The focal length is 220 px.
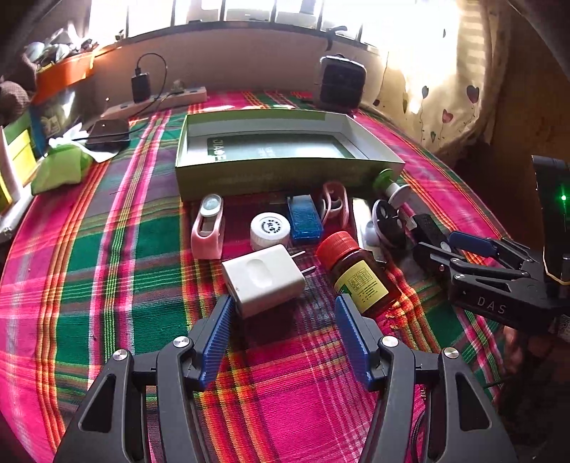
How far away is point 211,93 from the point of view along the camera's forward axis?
1.455 ft

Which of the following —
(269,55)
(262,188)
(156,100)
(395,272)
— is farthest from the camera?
(269,55)

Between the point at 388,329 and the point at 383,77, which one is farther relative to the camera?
the point at 383,77

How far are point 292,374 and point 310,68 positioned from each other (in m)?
0.710

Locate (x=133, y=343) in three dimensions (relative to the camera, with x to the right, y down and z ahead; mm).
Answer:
(-90, 61, 98)

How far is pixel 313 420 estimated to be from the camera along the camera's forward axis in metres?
0.087

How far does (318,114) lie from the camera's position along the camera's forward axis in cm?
28.7

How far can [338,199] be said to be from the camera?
0.185 m

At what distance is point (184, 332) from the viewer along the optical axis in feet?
0.365

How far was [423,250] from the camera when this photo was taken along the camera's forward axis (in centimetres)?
15.7

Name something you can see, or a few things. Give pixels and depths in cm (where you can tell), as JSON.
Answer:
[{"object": "phone", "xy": [107, 130]}, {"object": "white plug adapter", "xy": [264, 280], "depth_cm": 11.8}, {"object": "pink clip", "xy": [208, 228], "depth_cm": 14.1}, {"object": "red cap", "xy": [337, 247], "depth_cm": 13.3}, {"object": "green pouch", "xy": [61, 167]}, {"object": "white cap", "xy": [270, 230], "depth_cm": 14.4}]

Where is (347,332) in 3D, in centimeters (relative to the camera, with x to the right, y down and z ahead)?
(2.9, 4.2, 9.2)

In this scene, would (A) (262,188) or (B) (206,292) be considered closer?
(B) (206,292)

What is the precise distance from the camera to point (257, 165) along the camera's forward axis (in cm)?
17.0

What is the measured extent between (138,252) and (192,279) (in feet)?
0.171

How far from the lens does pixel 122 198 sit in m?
0.173

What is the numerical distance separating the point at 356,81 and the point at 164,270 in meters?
0.507

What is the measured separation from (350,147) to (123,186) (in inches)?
11.90
